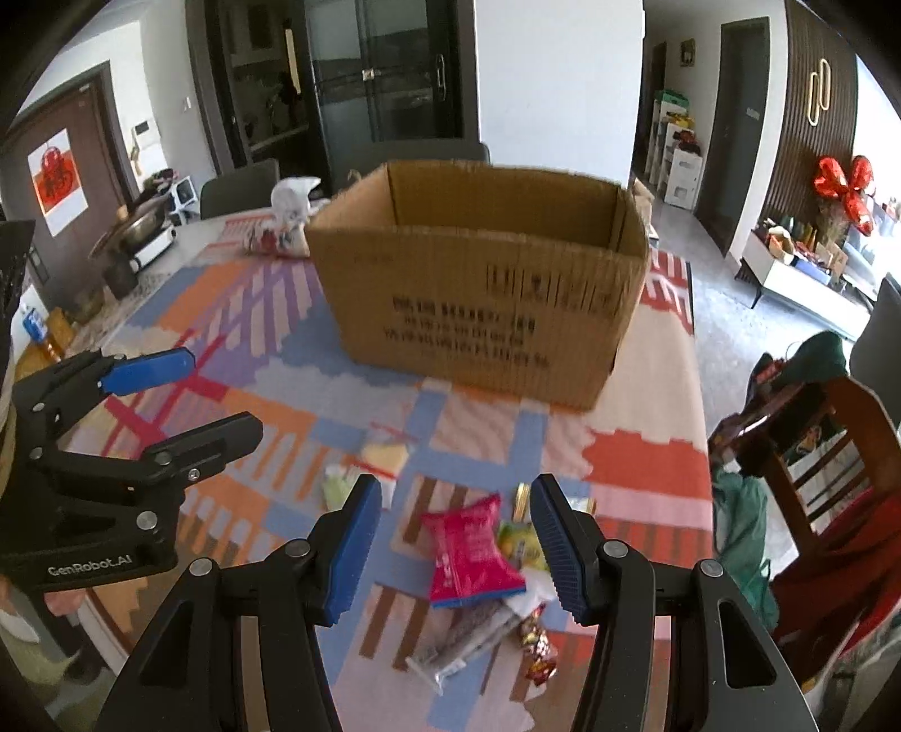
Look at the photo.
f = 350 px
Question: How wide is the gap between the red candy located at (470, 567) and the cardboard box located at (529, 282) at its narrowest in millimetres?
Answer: around 90 millimeters

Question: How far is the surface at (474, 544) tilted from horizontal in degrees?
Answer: around 2°

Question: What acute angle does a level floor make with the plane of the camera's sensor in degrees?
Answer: around 42°

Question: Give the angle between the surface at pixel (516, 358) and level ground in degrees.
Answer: around 87°

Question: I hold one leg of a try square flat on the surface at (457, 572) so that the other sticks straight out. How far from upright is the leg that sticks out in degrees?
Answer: around 22°

